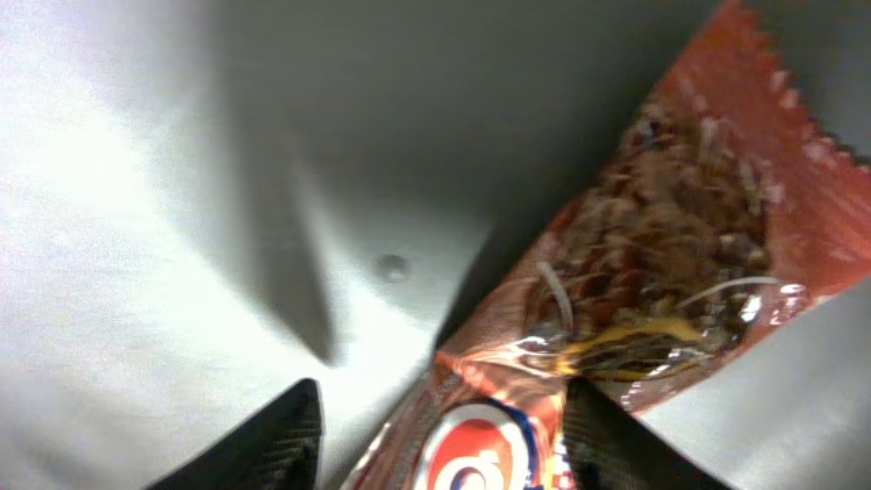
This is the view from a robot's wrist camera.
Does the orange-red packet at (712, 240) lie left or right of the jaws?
Right.
